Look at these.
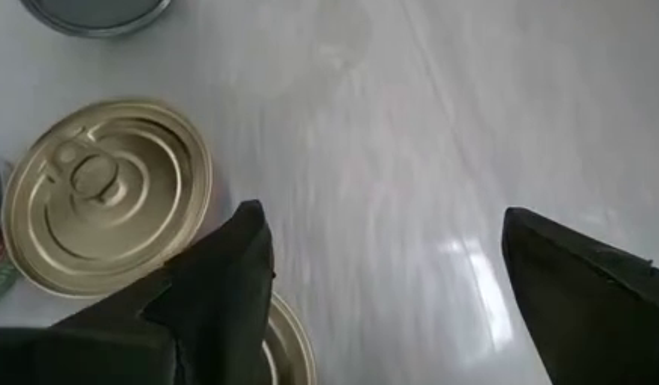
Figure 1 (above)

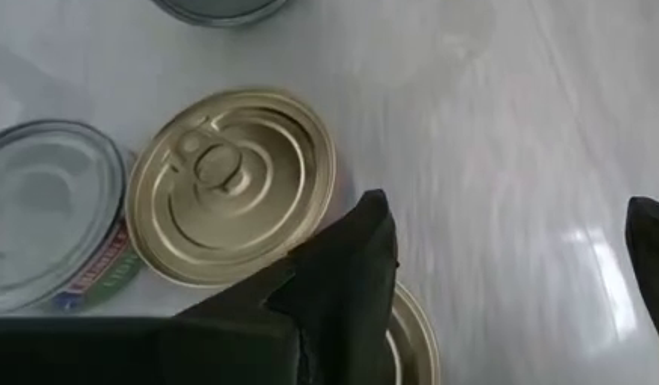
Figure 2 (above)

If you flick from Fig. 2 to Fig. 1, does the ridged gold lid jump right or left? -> left
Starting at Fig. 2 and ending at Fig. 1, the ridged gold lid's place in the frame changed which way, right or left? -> left
